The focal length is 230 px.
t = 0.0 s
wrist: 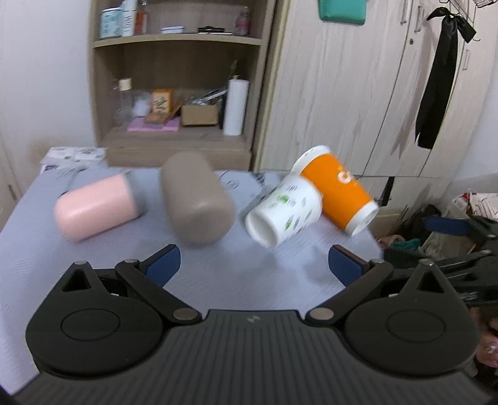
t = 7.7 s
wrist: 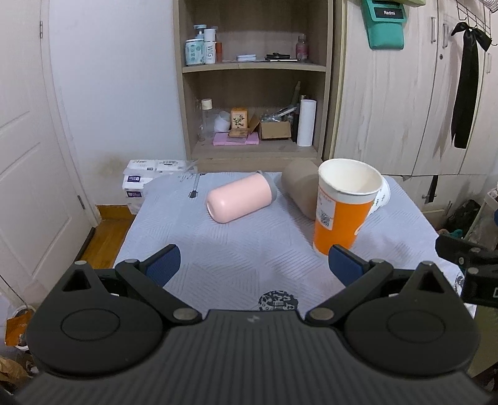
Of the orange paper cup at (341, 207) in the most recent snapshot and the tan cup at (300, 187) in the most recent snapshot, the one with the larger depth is the tan cup.
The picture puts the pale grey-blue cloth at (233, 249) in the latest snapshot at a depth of 13.6 in.
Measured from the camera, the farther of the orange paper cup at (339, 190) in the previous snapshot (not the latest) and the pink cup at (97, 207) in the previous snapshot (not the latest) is the orange paper cup.
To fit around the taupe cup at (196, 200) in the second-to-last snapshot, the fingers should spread 2.9 in.
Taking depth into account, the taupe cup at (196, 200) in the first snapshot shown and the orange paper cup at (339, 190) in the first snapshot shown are 7.9 in apart.
